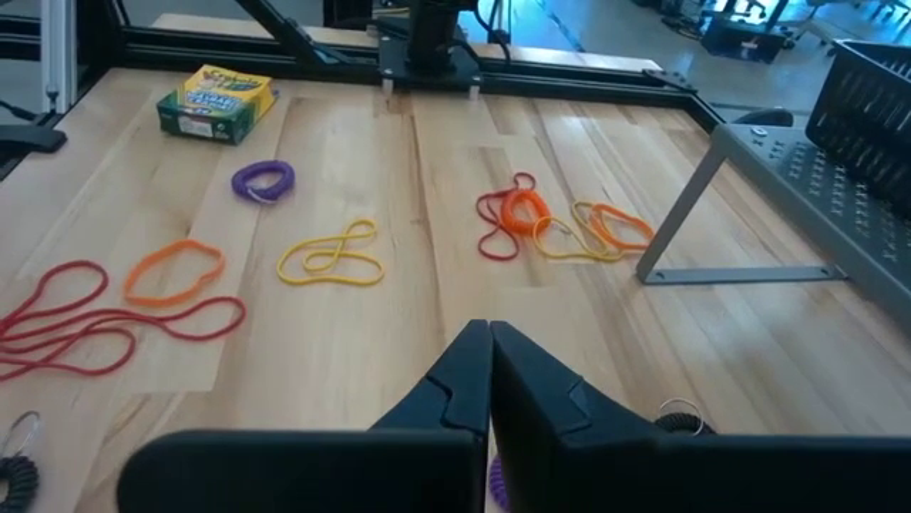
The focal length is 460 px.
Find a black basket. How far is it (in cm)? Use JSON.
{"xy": [859, 127], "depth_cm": 24.5}
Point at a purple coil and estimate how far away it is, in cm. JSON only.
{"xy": [266, 194], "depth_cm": 38.3}
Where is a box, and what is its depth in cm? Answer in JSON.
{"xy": [217, 106], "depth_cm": 43.6}
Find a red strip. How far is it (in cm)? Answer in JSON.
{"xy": [106, 315], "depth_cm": 28.6}
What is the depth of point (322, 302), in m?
0.317
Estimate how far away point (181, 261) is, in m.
0.325
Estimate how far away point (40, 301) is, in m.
0.287
